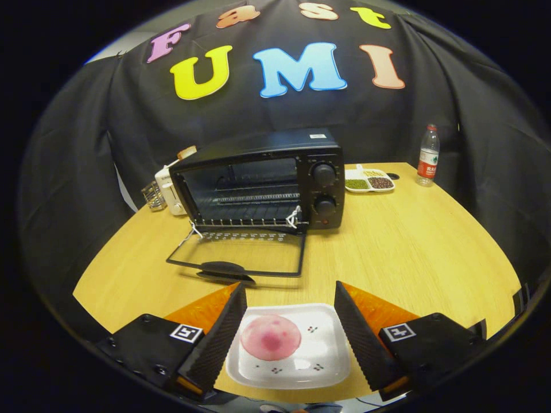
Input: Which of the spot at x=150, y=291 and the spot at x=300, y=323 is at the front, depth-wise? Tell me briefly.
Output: Going with the spot at x=300, y=323.
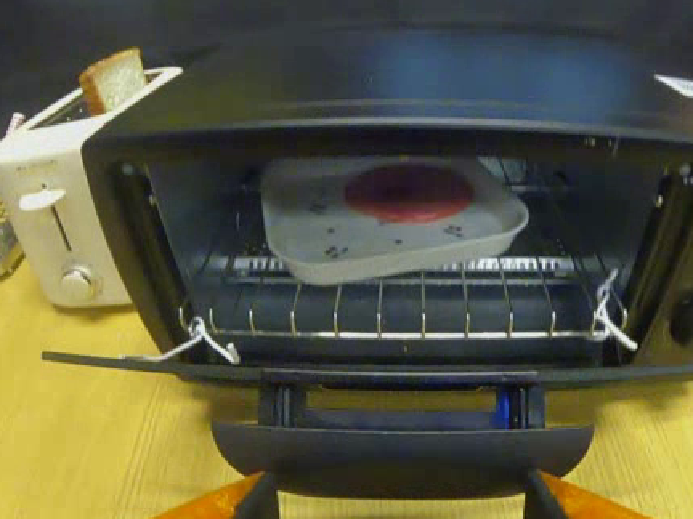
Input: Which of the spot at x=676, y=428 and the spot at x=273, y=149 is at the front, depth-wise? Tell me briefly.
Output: Going with the spot at x=273, y=149.
